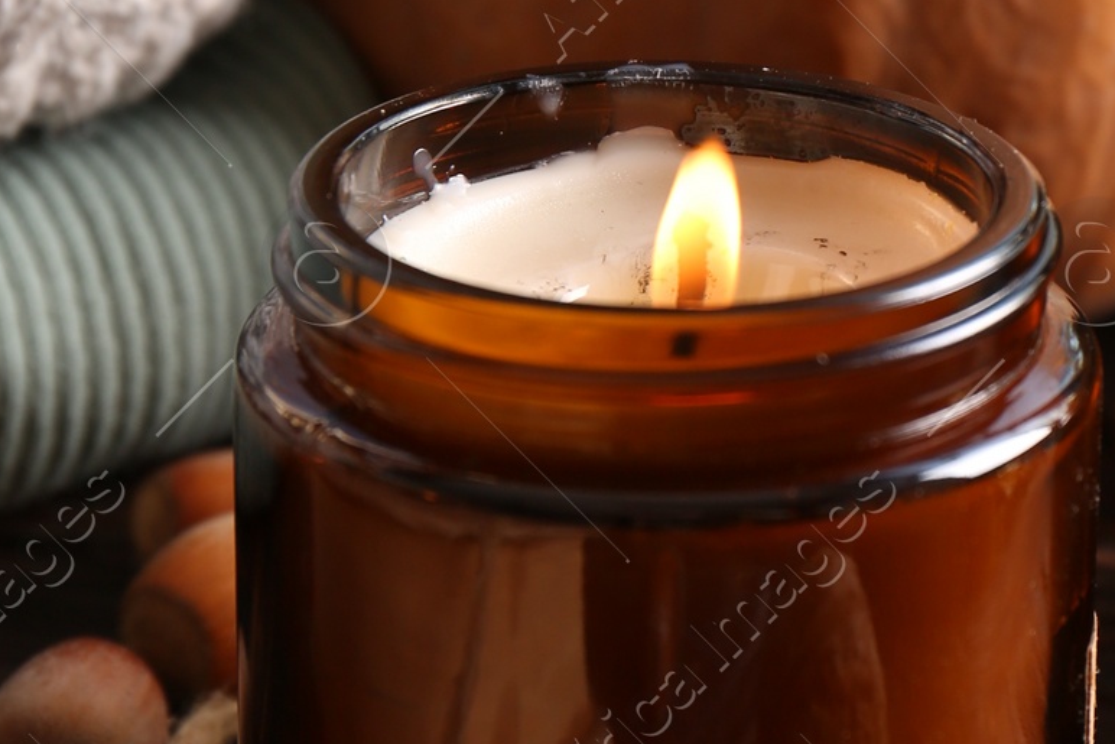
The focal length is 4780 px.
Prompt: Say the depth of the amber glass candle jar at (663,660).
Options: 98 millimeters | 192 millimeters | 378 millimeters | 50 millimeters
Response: 378 millimeters

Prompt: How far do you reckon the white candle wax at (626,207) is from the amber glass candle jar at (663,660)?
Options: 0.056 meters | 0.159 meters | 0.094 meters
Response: 0.056 meters

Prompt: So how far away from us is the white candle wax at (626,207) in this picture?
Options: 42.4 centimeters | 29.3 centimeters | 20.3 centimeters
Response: 42.4 centimeters

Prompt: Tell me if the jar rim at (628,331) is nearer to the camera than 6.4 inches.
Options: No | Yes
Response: No

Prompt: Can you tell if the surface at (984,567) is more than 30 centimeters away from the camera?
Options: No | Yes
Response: Yes

